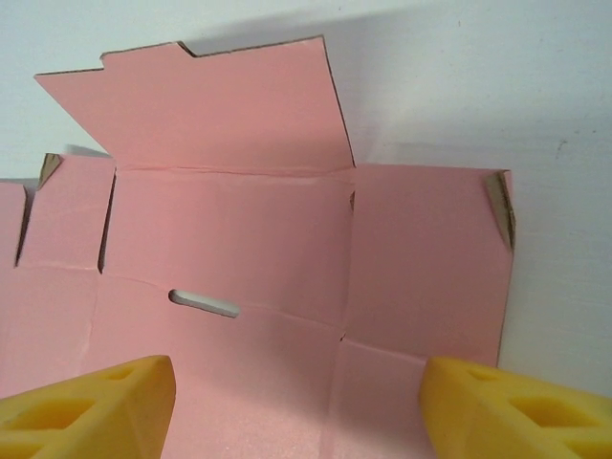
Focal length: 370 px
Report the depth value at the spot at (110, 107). Around 4.2 in
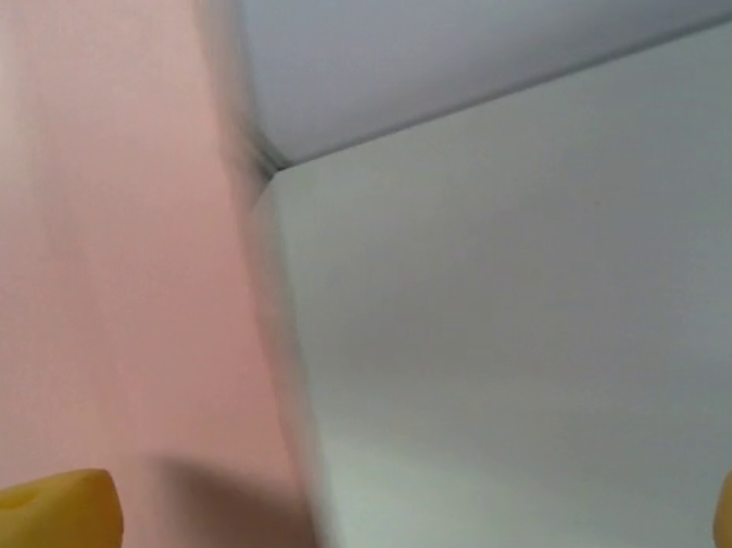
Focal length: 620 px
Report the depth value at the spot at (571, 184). Around 17.0 in
